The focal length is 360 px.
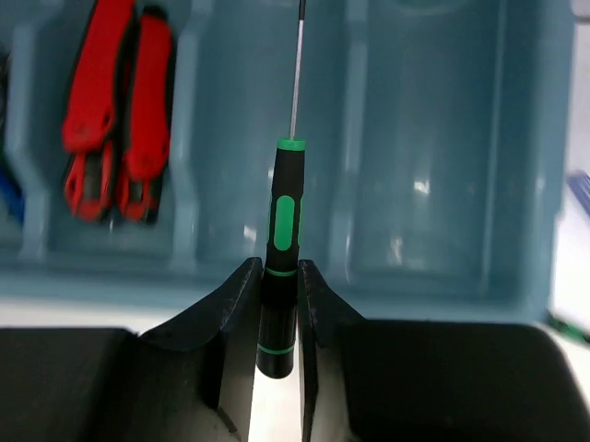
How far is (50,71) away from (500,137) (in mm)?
344

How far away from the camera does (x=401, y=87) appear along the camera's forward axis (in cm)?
30.8

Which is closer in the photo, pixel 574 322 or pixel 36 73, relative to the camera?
pixel 36 73

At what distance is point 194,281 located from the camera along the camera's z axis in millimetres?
255

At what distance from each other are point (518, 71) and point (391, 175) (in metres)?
0.116

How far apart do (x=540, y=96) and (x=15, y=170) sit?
0.373 m

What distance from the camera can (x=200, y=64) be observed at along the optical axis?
0.259m

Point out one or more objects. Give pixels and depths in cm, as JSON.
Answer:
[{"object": "green-and-black screwdriver", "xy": [284, 207], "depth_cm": 13.1}]

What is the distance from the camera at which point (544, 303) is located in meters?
0.230

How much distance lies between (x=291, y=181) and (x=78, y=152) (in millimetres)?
231

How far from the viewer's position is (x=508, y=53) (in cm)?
26.5

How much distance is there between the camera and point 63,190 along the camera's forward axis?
28.8 cm

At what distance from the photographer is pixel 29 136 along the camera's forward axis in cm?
25.9

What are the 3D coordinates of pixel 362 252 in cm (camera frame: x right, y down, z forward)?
(6.2, 2.3, 31.2)

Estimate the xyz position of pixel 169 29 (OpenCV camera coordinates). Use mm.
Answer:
(-104, -168, 304)

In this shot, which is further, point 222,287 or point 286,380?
point 286,380

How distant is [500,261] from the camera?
259mm

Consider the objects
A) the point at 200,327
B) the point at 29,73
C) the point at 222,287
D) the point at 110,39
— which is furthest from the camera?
the point at 110,39
